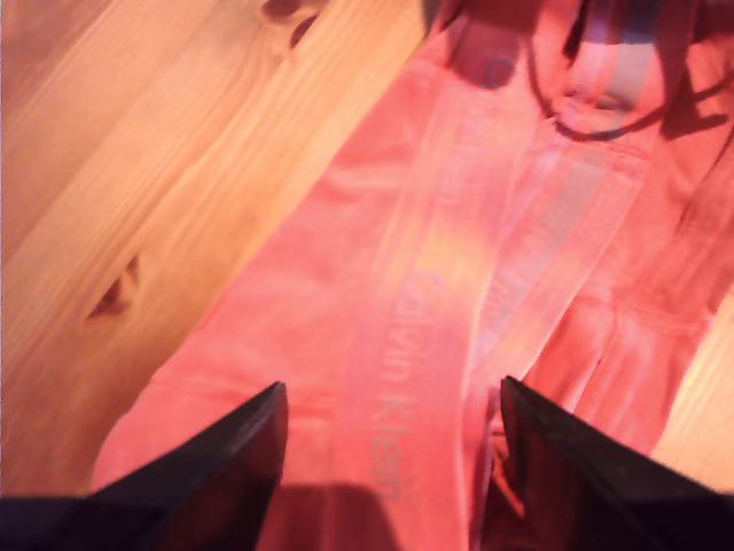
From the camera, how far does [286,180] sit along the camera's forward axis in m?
0.212

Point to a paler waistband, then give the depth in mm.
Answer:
(426, 299), 191 mm

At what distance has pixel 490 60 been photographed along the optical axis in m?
0.210

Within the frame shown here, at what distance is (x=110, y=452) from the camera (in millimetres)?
188

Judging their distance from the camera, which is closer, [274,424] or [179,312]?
[274,424]

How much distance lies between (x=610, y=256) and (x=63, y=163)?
0.748 ft

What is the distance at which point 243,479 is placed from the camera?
0.333 feet

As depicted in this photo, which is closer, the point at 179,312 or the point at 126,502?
the point at 126,502

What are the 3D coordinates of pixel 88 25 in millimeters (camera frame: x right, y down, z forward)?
(-136, -122, 244)

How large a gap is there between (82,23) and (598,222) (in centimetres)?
24.8

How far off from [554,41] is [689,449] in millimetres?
159

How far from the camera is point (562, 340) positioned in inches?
7.23

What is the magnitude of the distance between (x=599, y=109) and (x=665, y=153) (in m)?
0.030

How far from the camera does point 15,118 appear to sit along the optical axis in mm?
235

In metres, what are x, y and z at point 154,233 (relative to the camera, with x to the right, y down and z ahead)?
(-0.092, -0.021, 0.213)

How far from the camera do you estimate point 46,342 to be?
20.6 centimetres

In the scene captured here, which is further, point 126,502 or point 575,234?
point 575,234

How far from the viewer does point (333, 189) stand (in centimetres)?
20.9
